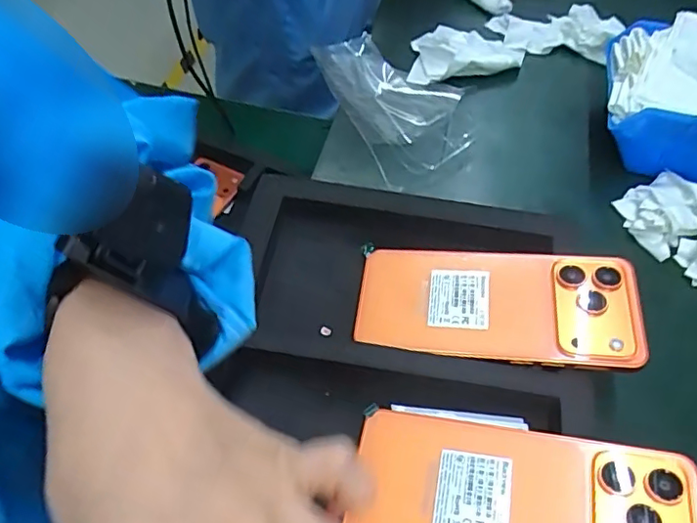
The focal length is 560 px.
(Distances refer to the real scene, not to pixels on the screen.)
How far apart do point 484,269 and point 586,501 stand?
0.144 meters

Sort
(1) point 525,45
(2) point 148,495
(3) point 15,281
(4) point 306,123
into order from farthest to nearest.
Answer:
(4) point 306,123 > (1) point 525,45 > (3) point 15,281 > (2) point 148,495

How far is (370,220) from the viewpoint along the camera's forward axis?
14.90 inches

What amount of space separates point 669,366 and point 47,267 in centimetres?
36.7

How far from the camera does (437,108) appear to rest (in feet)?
1.540

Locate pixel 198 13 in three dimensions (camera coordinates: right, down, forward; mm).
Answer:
(-236, -393, 906)

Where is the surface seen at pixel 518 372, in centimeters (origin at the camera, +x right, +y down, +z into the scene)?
(9.6, 6.3, 30.9)

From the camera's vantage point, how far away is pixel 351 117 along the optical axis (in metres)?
0.442

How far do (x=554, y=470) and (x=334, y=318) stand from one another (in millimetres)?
149

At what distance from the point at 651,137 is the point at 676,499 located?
272 mm

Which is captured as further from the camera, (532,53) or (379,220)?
(532,53)

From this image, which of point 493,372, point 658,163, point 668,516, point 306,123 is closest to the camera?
point 668,516

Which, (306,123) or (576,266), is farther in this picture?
(306,123)

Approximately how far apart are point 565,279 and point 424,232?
9.4 cm

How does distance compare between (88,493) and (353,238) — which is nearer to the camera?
(88,493)

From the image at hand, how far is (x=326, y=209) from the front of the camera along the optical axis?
1.251 feet

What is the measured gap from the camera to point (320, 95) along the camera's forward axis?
0.842 m

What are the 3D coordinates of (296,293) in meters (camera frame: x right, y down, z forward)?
(-0.032, 0.020, 0.349)

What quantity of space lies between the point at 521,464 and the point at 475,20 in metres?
0.425

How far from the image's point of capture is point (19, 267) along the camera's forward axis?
0.717 feet

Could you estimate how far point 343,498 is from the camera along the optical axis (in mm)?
193

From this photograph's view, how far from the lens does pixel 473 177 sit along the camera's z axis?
0.445 metres

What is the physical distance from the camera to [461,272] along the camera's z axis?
0.346 m
